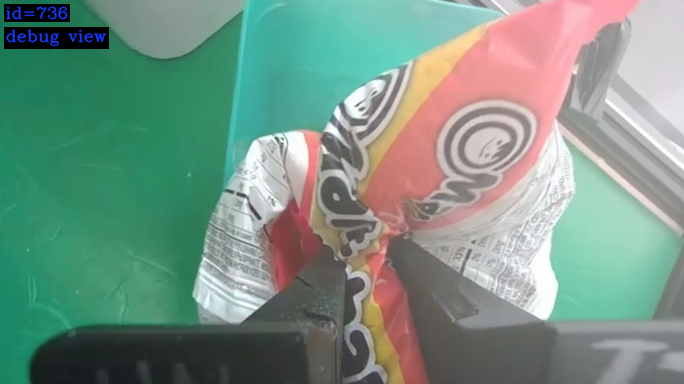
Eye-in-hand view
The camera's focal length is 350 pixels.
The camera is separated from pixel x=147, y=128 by 0.174 m.
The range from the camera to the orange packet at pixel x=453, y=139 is 0.073 m.
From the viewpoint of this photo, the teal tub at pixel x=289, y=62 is 0.189 m away.
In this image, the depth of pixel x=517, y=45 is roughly 0.065 m.
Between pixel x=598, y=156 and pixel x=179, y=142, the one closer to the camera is pixel x=179, y=142.
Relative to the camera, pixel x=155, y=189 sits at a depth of 0.172 m.
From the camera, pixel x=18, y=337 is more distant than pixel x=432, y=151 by 0.079 m.
